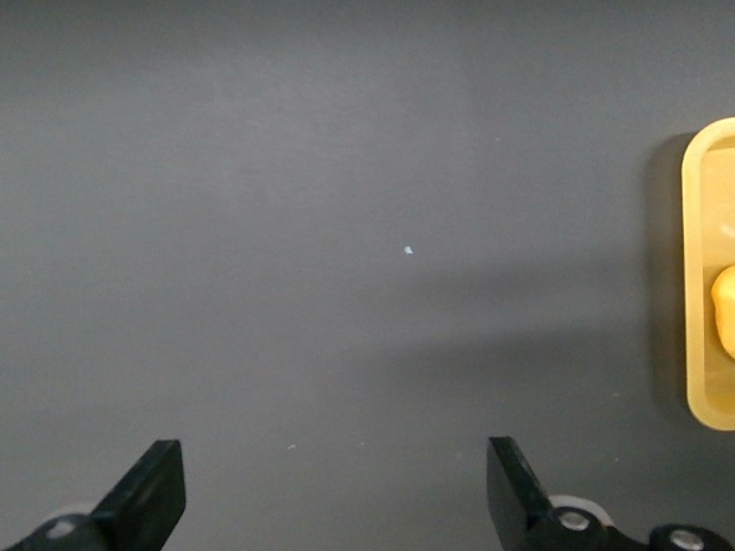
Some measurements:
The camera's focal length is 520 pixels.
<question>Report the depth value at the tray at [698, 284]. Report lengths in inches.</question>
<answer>approximately 16.6 in</answer>
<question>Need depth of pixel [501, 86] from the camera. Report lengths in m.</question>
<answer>approximately 0.432 m</answer>
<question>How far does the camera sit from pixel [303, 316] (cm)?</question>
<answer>approximately 47.5 cm</answer>
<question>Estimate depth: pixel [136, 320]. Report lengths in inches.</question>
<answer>approximately 19.1 in</answer>
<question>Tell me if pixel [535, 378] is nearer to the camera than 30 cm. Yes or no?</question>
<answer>no</answer>
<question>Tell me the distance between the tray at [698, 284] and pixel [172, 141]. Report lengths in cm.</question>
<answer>approximately 45.9 cm</answer>
